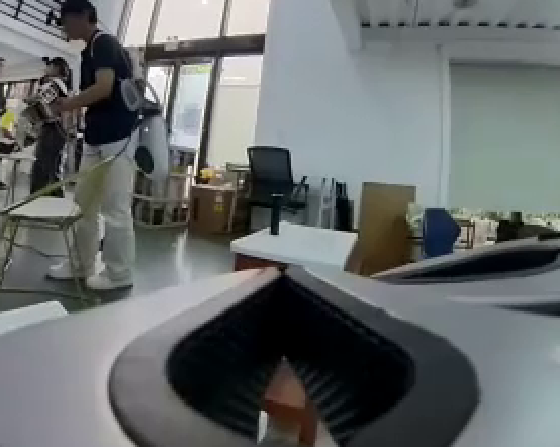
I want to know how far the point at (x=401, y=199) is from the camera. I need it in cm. 330.6
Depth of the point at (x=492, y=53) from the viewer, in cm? 275.1
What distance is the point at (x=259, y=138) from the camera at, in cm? 376.2
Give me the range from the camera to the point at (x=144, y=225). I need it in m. 3.124
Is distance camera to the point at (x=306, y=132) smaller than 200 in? Yes
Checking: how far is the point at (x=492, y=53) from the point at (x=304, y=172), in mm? 2709
